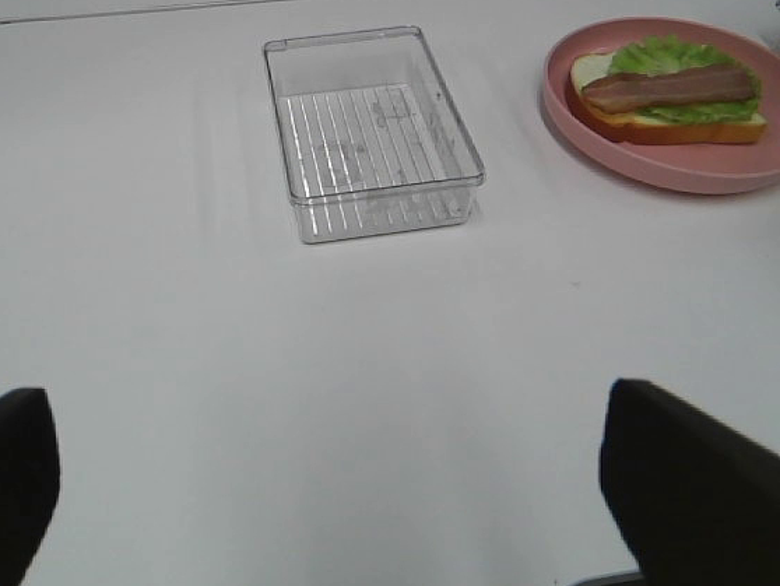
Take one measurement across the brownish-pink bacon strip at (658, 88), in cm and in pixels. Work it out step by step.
True size ≈ 13.0 cm
Opposite edges: (585, 96), (750, 79)
Size in pixels = sqrt((750 - 585)^2 + (96 - 79)^2) = 166 px
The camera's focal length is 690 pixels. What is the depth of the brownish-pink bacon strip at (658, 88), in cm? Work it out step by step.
Distance = focal length * true size / size in pixels = 690 * 13.0 / 166 = 54.0 cm
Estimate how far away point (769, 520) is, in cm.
8.0
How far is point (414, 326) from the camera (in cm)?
43.9
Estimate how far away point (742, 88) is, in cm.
54.0
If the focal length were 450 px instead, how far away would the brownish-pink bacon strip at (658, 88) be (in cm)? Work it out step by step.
Distance = focal length * true size / size in pixels = 450 * 13.0 / 166 = 35.2 cm
